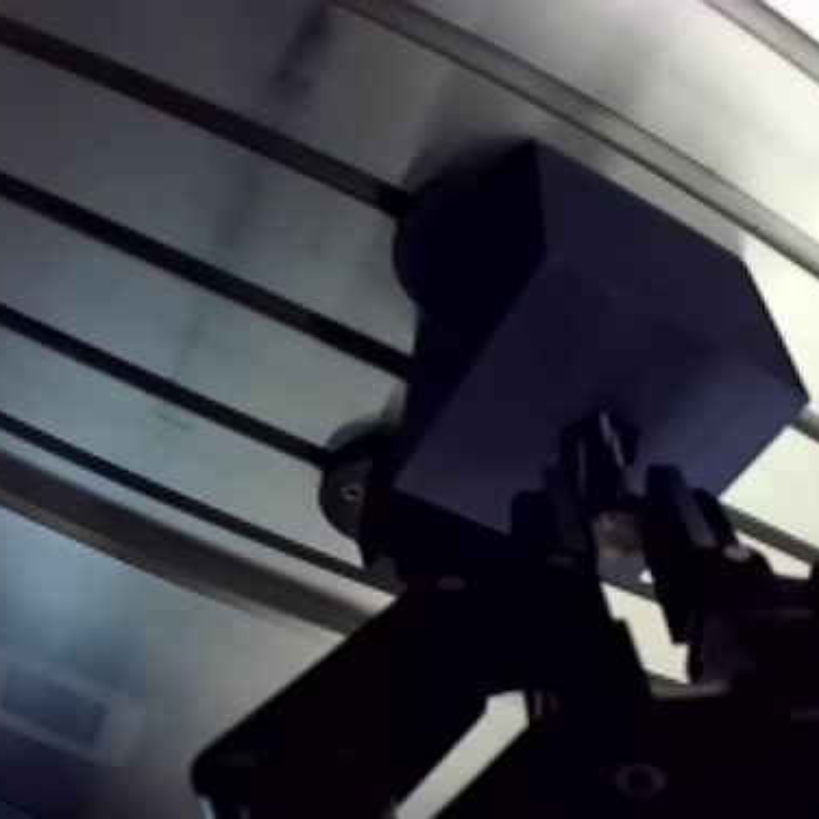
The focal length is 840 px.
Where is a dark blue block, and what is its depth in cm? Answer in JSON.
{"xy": [597, 314], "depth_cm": 17.6}
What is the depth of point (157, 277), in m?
0.253
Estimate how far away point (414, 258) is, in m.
0.232
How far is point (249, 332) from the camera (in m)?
0.265
